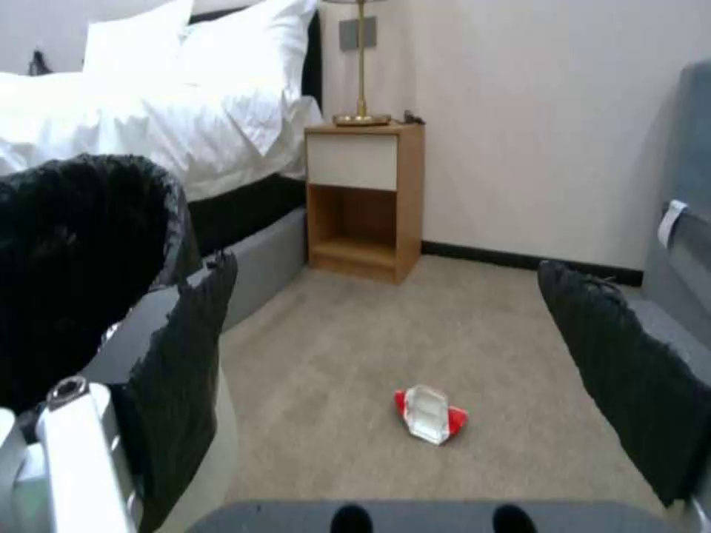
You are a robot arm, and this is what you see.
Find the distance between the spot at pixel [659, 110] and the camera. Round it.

around 119 cm

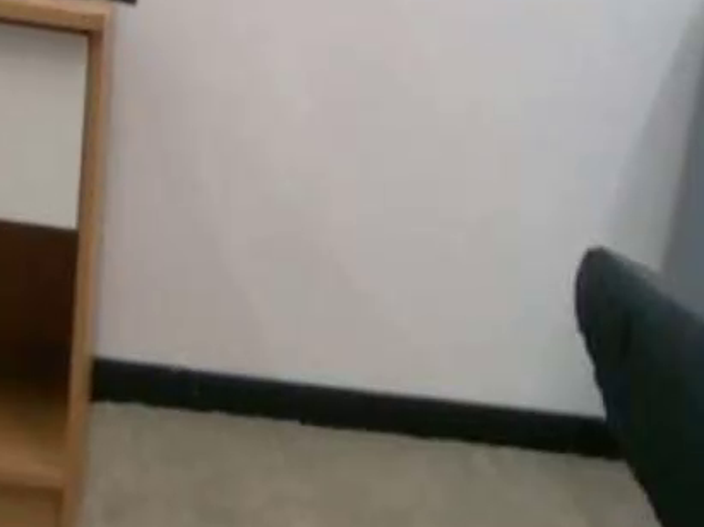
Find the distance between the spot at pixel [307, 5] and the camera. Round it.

around 116 cm

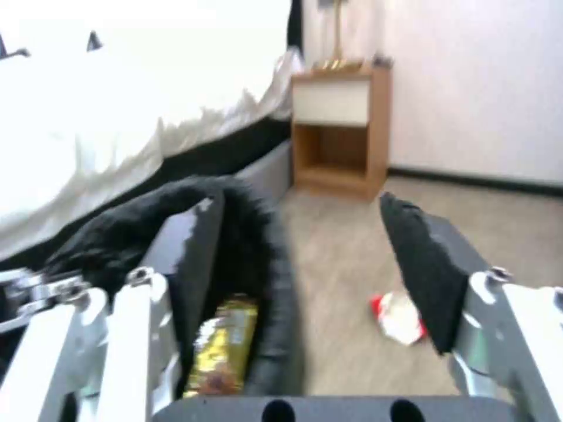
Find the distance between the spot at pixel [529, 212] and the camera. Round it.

around 112 cm

